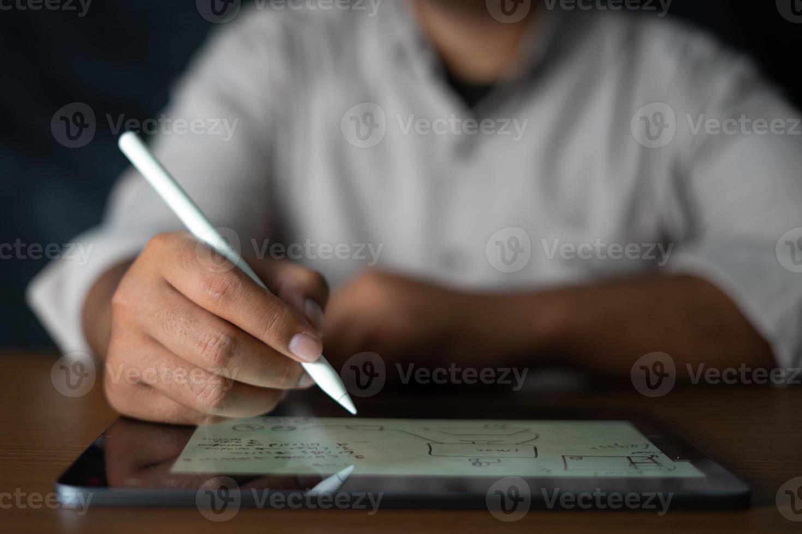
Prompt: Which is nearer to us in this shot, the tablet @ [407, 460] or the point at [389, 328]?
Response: The tablet @ [407, 460]

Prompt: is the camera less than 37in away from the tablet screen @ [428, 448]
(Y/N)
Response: Y

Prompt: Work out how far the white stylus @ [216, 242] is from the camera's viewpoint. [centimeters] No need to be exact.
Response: Around 41cm

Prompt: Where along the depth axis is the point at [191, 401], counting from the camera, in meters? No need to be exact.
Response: Around 0.41m

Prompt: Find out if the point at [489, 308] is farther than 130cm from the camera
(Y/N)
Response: N

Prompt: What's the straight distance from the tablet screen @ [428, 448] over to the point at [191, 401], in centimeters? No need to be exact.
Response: Around 10cm

